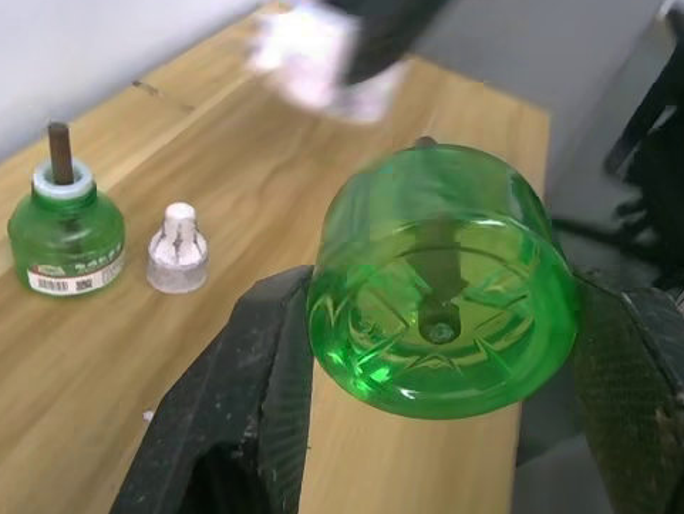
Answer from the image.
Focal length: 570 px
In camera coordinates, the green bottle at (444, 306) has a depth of 9 cm.
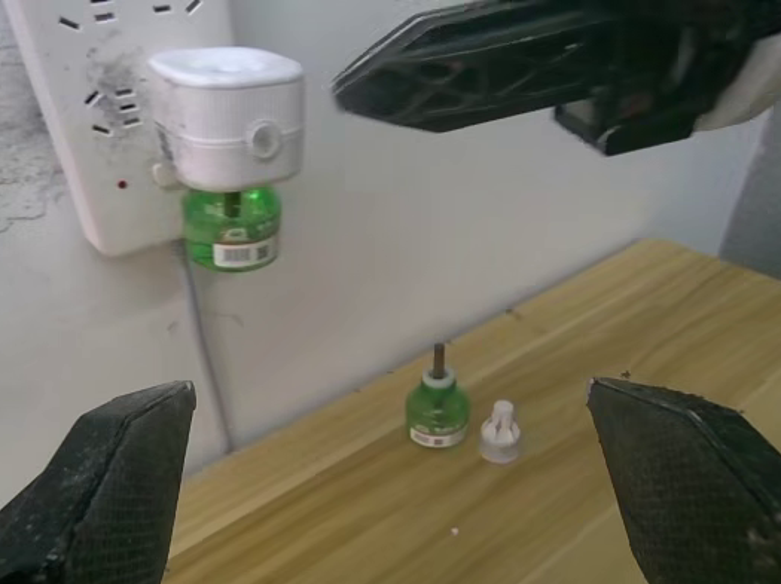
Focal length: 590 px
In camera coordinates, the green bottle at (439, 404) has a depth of 41 cm.
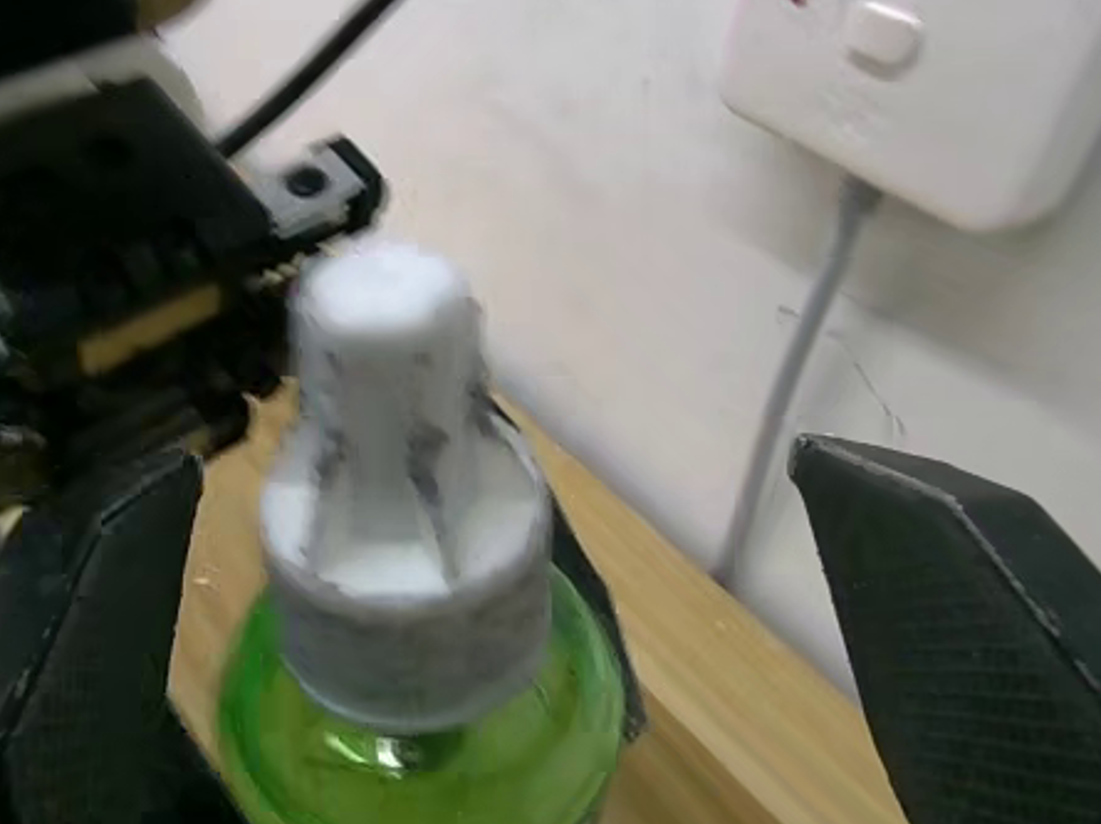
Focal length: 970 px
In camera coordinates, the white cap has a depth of 10 cm.
